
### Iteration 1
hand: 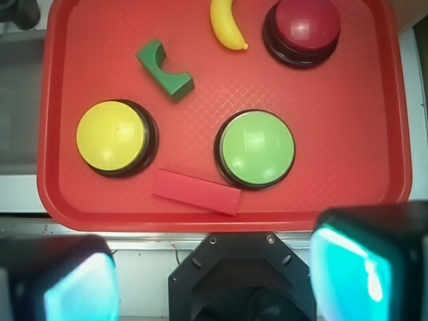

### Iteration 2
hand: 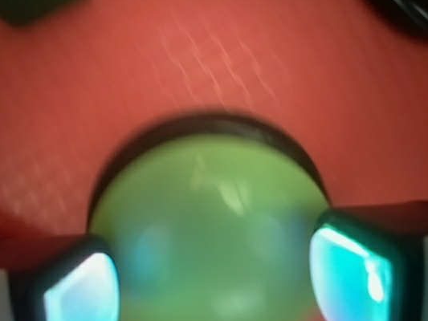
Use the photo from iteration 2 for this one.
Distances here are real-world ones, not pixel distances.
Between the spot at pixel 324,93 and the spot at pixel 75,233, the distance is 0.119 m.
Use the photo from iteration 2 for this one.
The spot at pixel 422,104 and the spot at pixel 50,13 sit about 0.164 m from each other.
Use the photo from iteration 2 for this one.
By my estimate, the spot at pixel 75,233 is 0.109 m from the camera.
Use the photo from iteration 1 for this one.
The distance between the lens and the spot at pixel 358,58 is 0.305 m.
